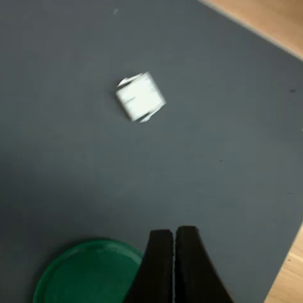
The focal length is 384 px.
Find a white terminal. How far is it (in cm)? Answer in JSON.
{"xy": [139, 96], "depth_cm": 25.5}
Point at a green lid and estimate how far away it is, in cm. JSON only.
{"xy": [88, 272], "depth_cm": 26.1}
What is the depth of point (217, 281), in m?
0.086
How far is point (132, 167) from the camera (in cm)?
26.6
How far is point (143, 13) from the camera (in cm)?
26.3
